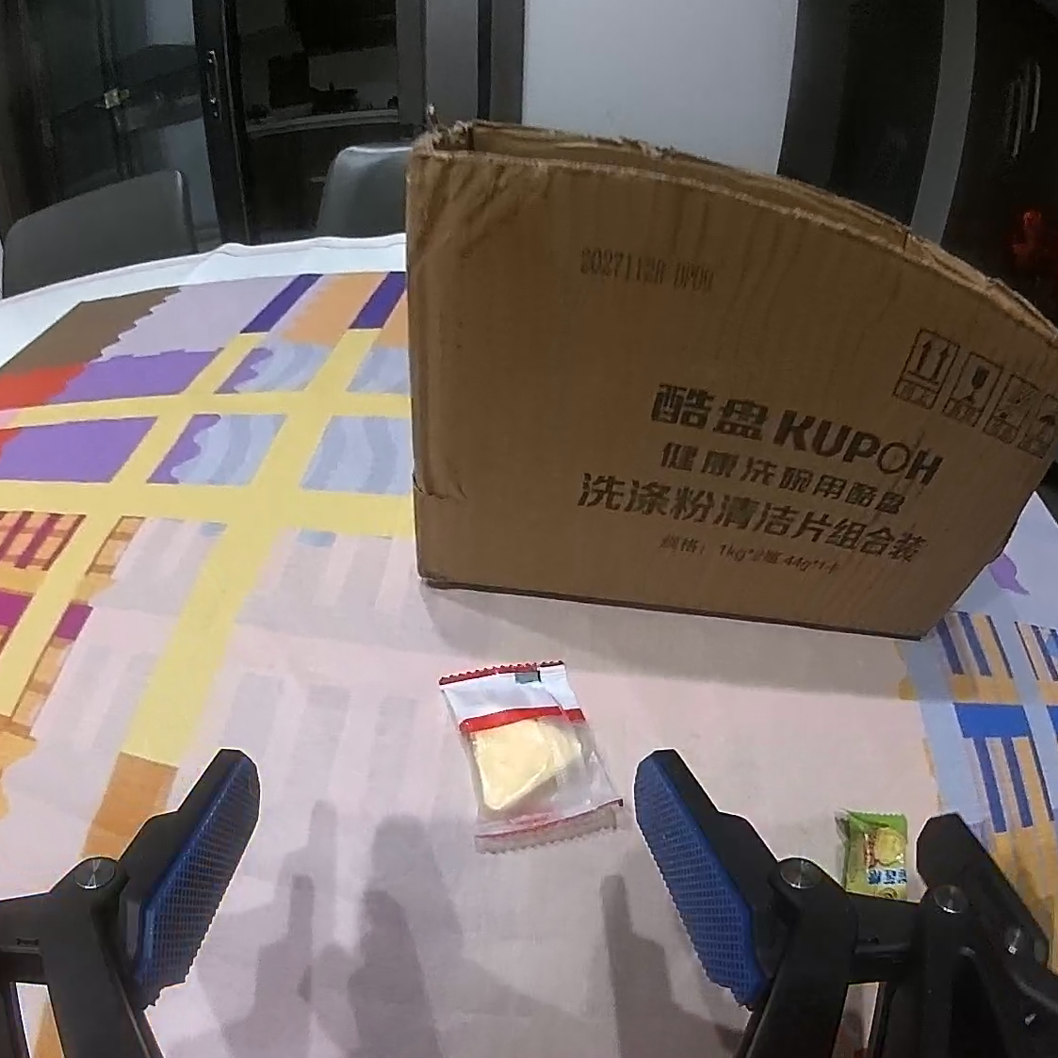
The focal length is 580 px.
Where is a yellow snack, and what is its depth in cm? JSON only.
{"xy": [518, 756], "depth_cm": 16.5}
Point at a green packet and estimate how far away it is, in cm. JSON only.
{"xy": [874, 837], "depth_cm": 13.6}
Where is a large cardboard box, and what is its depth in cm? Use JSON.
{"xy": [691, 382], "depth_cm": 13.4}
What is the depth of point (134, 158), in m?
1.081
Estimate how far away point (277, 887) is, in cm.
14.8
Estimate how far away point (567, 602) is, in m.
0.214
